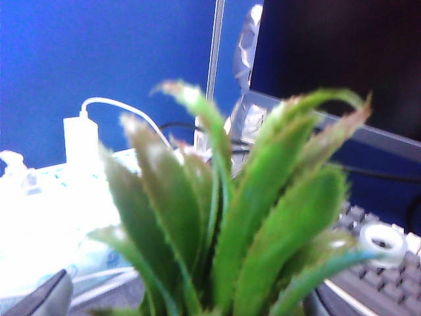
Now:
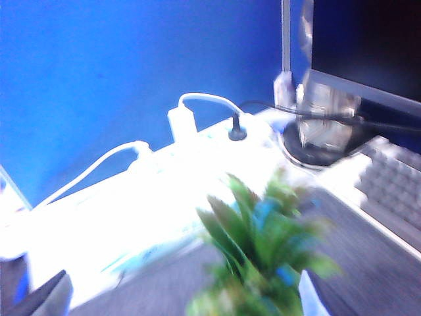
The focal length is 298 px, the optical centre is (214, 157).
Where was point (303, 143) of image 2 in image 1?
hidden
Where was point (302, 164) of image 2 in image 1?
hidden
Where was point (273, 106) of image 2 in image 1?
[191, 144]
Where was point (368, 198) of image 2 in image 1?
hidden
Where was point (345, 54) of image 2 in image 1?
[291, 74]
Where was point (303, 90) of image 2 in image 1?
[231, 122]
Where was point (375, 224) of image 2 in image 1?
hidden
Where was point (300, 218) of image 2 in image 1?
hidden
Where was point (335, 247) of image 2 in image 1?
hidden
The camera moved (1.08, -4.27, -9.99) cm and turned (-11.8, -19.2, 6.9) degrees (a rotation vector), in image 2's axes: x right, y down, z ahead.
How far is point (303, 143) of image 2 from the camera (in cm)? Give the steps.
Match in image 1: hidden, so can't triangulate
Depth ≈ 52.3 cm
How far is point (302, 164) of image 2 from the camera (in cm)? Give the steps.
Match in image 1: hidden, so can't triangulate
Depth ≈ 52.0 cm
